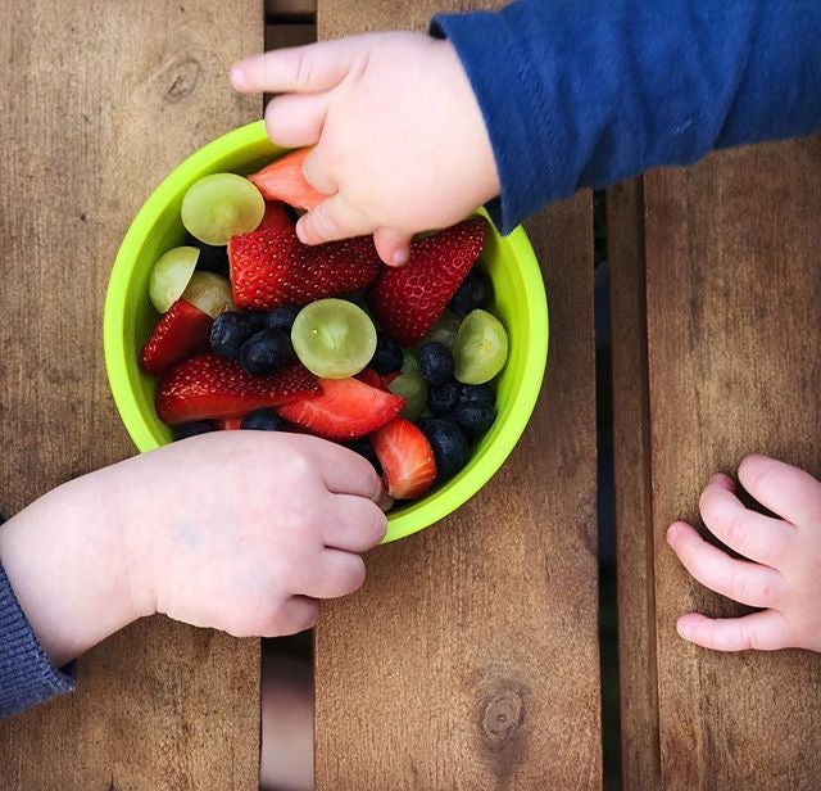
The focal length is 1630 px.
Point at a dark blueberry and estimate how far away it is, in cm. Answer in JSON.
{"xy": [447, 444], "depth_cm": 45.1}
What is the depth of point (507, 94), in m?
0.418
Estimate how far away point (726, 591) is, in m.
0.480
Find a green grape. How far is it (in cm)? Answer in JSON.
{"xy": [334, 338], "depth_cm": 44.0}
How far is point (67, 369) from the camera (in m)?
0.480
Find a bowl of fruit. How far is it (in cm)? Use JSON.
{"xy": [323, 330], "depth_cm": 44.1}
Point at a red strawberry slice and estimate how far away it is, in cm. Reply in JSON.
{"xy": [227, 389], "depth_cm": 45.0}
